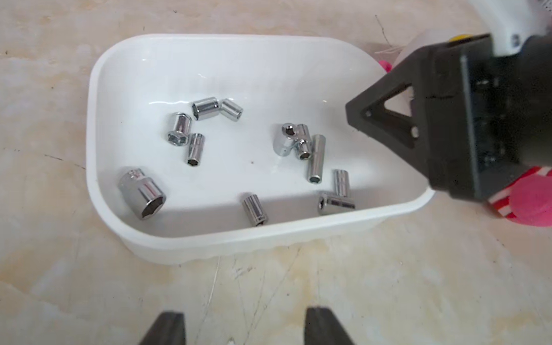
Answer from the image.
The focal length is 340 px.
Point [260, 25] is how far from the camera? Roughly is fine. 0.41 m
Point [344, 208] is how far from the camera? Roughly is fine. 0.30 m
Point [415, 268] is how far from the camera? Roughly is fine. 0.30 m
Point [13, 139] is how far from the camera? Roughly is fine. 0.25 m
Point [454, 246] is how far from the camera? Roughly is fine. 0.33 m
Point [389, 264] is how far from the camera? Roughly is fine. 0.30 m
Work out how far point [507, 161] is from the camera's viewpoint. Roughly is fine. 0.17 m
